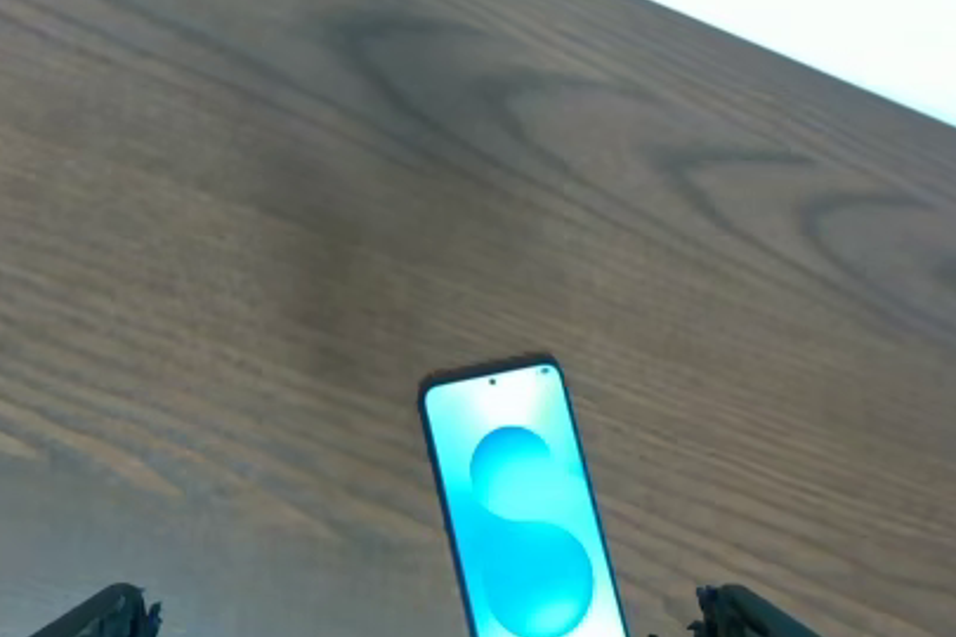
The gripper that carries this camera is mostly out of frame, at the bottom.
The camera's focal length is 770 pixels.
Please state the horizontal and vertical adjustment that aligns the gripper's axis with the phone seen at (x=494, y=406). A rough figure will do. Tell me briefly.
You'd move 4 cm to the right and 11 cm down.
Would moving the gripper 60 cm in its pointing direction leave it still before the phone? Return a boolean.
False
